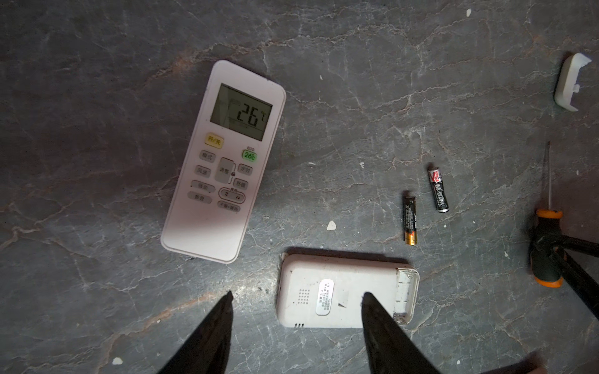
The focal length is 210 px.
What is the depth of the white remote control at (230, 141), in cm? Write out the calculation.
Physical size: about 13.0 cm
Edge pixels: (196, 256), (252, 72)
Size in pixels = sqrt((252 - 196)^2 + (256 - 72)^2) = 192 px
Distance = focal length * physical size / size in pixels = 210 * 13.0 / 192 = 14.2 cm
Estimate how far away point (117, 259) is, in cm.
15.4
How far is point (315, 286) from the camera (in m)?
0.17
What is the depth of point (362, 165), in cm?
19.3
